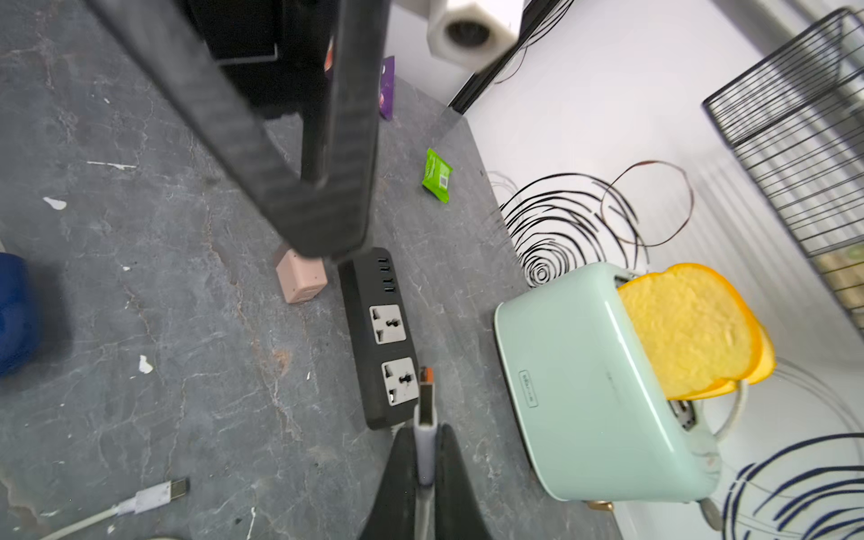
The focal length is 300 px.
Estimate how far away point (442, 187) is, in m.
0.478
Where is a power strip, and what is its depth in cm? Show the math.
Pixel: (385, 357)
Opposite edges: (352, 342), (409, 332)
Size in pixels = sqrt((409 - 352)^2 + (342 - 332)^2) = 58 px
True size: about 5.5 cm
Depth = focal length * true size / size in pixels = 300 * 5.5 / 58 = 28.4 cm
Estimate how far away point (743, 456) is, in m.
0.370
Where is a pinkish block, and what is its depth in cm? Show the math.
Pixel: (301, 274)
Opposite edges: (279, 280), (323, 267)
Size in pixels = sqrt((323 - 279)^2 + (280 - 267)^2) = 46 px
True size: about 4.0 cm
Depth = focal length * true size / size in pixels = 300 * 4.0 / 46 = 26.1 cm
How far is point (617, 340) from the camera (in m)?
0.298
